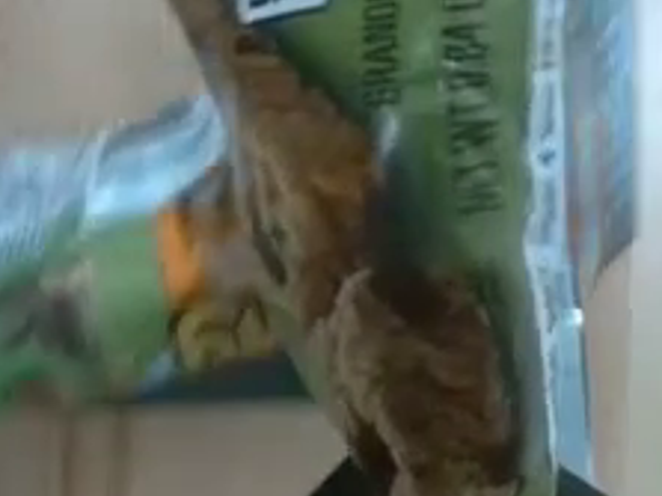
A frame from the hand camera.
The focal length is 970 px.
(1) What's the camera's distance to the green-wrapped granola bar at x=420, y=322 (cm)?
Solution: 7.8 centimetres
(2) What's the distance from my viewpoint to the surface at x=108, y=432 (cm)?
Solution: 13.7 centimetres
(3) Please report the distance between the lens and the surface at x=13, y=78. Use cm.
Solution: 13.5 centimetres
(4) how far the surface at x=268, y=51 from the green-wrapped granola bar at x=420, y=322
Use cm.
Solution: 2.5 centimetres
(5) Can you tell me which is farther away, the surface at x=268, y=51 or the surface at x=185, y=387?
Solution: The surface at x=185, y=387
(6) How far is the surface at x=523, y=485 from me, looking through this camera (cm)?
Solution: 8.0 centimetres
